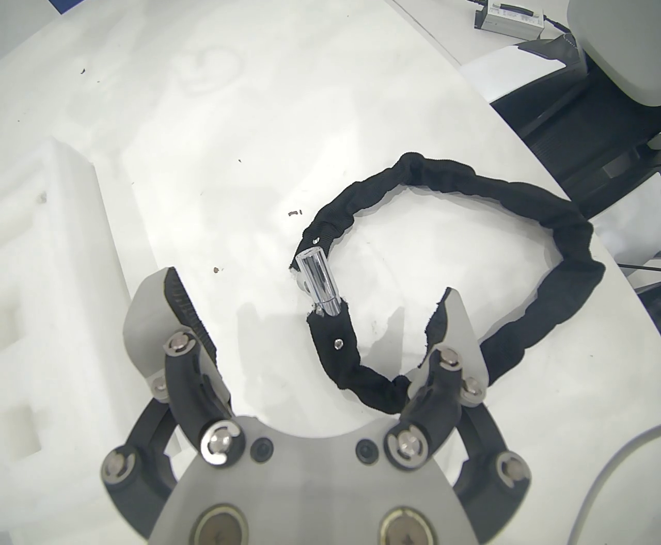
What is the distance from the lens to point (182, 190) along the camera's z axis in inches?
9.14

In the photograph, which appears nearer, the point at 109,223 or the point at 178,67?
the point at 109,223

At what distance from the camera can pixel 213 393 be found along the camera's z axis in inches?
2.98

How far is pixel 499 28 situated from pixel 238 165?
1500 millimetres

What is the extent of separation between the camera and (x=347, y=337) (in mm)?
168

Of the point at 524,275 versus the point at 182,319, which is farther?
the point at 524,275

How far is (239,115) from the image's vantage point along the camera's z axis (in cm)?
24.3

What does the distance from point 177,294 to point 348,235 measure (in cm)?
14.0

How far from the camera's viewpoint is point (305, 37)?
256 mm

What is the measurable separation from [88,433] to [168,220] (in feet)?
0.584

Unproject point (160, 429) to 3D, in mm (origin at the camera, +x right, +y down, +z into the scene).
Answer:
(-50, 49, 76)

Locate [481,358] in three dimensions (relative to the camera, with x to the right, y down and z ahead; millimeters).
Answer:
(60, 29, 87)

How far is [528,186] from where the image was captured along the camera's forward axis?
175 mm

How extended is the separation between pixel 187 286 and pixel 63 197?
135 mm

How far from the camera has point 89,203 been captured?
226 millimetres

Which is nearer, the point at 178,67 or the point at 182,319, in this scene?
the point at 182,319

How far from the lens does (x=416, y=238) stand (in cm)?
19.9
